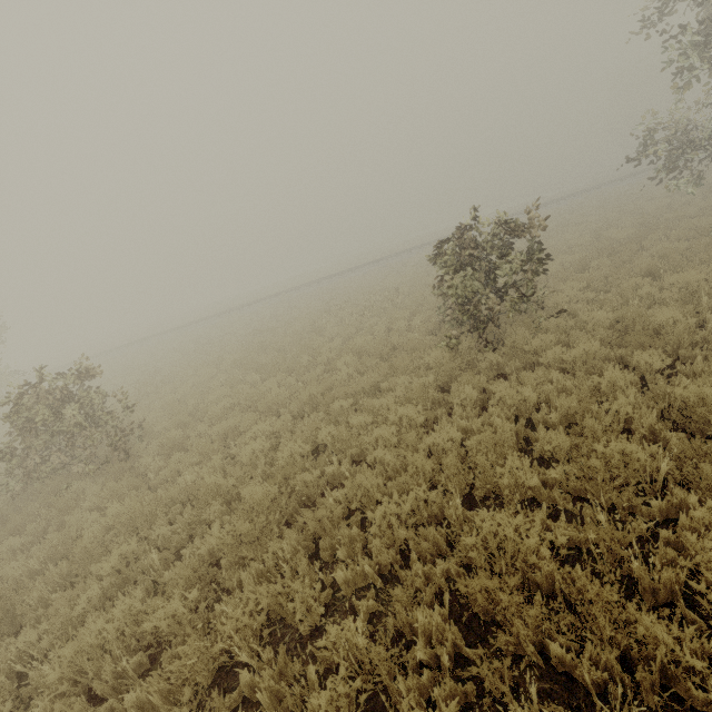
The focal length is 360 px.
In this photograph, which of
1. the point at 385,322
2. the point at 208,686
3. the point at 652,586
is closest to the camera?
the point at 652,586

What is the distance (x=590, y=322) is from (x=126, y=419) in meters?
14.4

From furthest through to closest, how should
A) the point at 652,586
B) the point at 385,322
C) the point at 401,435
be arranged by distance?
the point at 385,322 > the point at 401,435 > the point at 652,586

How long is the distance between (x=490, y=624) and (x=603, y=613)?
3.39 feet

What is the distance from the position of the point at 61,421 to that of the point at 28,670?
553 centimetres

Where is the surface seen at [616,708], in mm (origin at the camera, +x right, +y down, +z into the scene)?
(1864, 2515, 2543)

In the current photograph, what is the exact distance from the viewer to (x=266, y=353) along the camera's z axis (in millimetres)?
15766

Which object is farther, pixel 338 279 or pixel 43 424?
pixel 338 279

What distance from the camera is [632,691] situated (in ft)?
8.54

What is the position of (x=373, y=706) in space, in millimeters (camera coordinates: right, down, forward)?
(151, 3075, 3119)

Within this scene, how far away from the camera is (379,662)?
125 inches

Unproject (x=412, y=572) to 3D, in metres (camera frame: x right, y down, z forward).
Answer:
(0.62, 2.37, 3.90)

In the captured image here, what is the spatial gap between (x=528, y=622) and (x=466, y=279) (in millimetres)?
6435

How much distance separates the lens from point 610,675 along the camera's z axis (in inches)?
109

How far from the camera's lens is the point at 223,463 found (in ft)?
25.0

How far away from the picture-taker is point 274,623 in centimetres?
412

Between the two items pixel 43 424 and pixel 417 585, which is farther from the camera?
pixel 43 424

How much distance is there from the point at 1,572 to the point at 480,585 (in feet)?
26.3

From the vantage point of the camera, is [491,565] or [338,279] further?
[338,279]

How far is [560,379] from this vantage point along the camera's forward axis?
6.25m

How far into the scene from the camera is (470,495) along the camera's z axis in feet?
16.3

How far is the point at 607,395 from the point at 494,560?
391 cm
